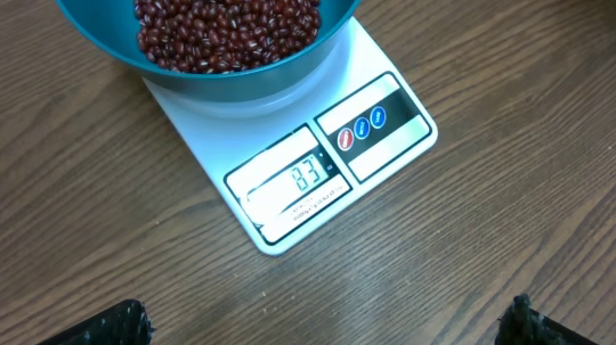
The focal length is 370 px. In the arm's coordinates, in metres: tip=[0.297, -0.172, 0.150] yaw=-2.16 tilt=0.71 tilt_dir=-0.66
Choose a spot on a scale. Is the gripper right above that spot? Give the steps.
Scale: at (297, 149)
Going straight down, the gripper lands at: (313, 301)
Gap right in the picture ≈ -0.014 m
Gap up in the picture ≈ 0.099 m
Picture right, in the arm's axes = (cos(yaw), sin(yaw)) = (cos(-2.16), sin(-2.16)) = (-0.556, -0.831)
Picture up, in the arm's axes = (-sin(yaw), cos(yaw)) = (0.831, -0.556)
Move = gap right × picture right + gap up × picture up = -0.014 × (-0.556, -0.831) + 0.099 × (0.831, -0.556) = (0.090, -0.043) m
Goal = tip + move = (0.297, -0.172) + (0.090, -0.043) = (0.387, -0.215) m
Distance to move = √(0.090² + (-0.043)²) = 0.100 m
Lined up (within 0.02 m)? 0.100 ≥ 0.02, so no
